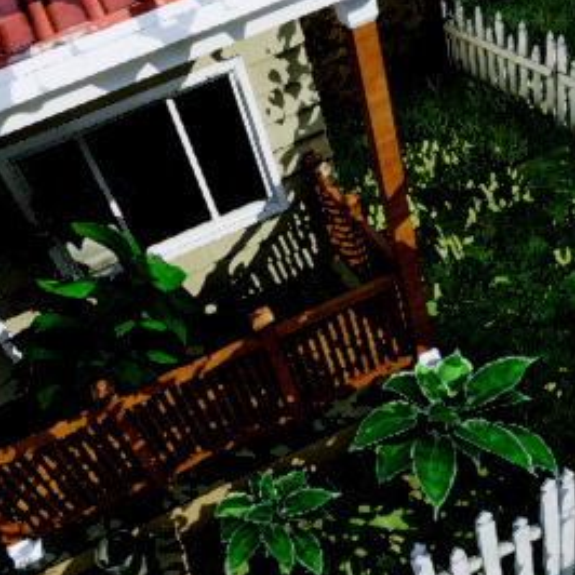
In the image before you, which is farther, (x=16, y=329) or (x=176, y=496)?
(x=16, y=329)

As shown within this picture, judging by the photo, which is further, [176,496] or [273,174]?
[273,174]

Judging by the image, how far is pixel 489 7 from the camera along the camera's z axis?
37.5ft

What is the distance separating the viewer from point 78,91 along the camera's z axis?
3275mm

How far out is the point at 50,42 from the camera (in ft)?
10.1

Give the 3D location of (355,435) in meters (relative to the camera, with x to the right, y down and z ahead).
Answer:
(0.51, 1.12, 5.09)

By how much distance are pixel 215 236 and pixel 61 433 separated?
2.34 metres

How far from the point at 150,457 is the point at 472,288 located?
10.9 ft

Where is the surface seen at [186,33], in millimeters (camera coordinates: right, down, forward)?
(-451, -1140, 3242)

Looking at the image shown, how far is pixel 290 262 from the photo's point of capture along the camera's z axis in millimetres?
6539

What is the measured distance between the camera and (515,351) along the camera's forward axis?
5.64m

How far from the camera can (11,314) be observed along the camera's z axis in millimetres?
5868

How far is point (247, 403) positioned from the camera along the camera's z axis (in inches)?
215

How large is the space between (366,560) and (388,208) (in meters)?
2.37

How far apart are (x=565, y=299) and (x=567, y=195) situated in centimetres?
161

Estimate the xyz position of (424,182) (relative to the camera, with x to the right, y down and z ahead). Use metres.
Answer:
(1.59, -1.18, 8.03)

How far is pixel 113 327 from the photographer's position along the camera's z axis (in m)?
4.57

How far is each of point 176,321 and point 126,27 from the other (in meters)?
1.90

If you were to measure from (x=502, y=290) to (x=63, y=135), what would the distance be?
12.8 feet

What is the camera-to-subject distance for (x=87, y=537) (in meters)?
4.84
